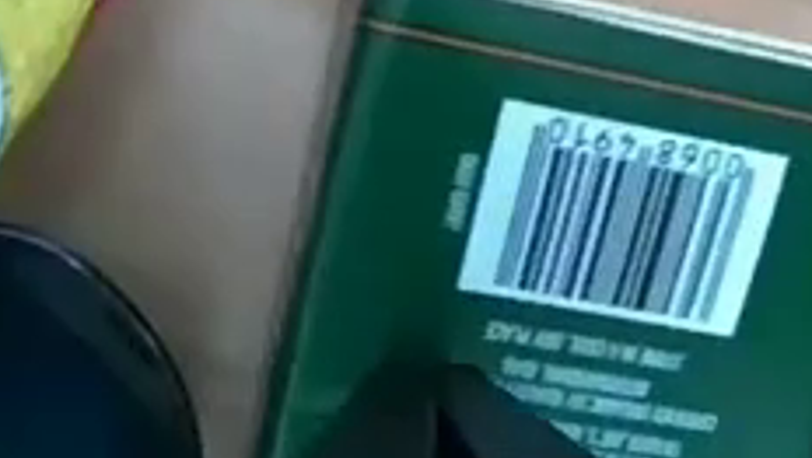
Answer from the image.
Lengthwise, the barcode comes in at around 2.9 cm.
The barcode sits 10.9 cm from the camera.
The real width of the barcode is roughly 1.8 cm.
